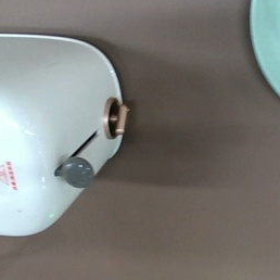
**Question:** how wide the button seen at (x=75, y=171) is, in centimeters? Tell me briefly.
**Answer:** From the image, the width of the button seen at (x=75, y=171) is estimated at 2.4 cm.

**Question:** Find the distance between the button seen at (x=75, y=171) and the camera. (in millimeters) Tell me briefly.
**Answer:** The z-distance from the camera to the button seen at (x=75, y=171) is 301 mm.

